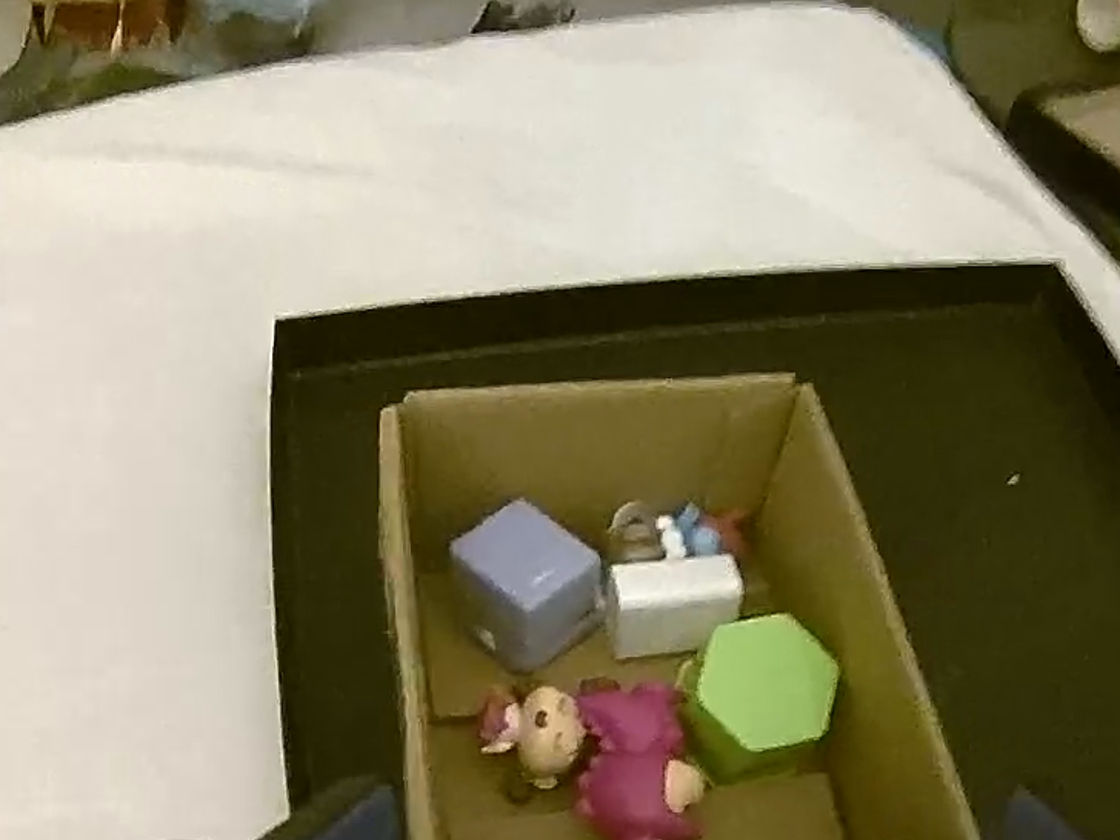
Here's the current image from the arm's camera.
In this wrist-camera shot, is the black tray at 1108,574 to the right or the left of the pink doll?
right
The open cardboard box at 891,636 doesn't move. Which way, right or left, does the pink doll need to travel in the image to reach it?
right
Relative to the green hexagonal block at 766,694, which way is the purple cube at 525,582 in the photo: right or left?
left
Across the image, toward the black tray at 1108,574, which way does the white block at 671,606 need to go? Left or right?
right
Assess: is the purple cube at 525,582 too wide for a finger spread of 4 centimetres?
Yes
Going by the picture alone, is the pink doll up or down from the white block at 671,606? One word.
down
